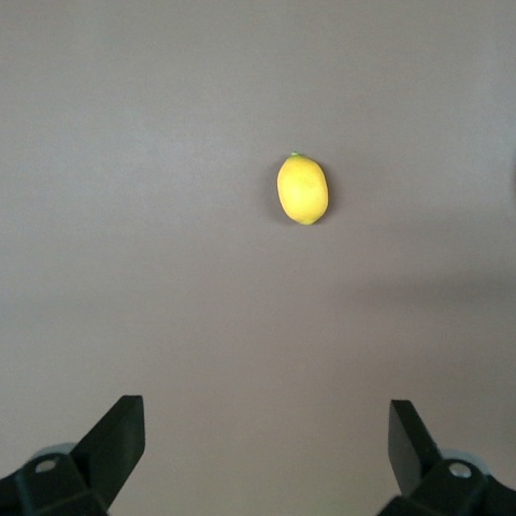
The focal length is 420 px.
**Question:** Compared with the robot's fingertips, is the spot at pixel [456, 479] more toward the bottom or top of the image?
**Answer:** The spot at pixel [456, 479] is nearer the bottom of the image than the robot's fingertips.

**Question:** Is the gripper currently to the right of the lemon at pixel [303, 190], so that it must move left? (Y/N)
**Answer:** N

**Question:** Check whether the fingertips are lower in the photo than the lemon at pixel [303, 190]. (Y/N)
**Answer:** Y.

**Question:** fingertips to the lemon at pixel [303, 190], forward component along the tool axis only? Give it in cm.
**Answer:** Roughly 36.2 cm ahead of the tips.

